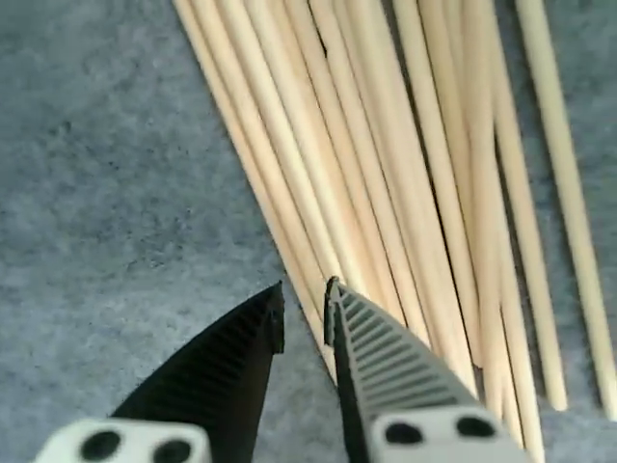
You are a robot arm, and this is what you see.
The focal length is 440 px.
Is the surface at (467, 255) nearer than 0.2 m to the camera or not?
Yes.
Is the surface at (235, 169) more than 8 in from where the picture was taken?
No.
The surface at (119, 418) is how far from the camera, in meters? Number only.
0.079
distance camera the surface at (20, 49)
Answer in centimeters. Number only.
10.8
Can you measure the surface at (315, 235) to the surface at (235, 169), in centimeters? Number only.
2.9
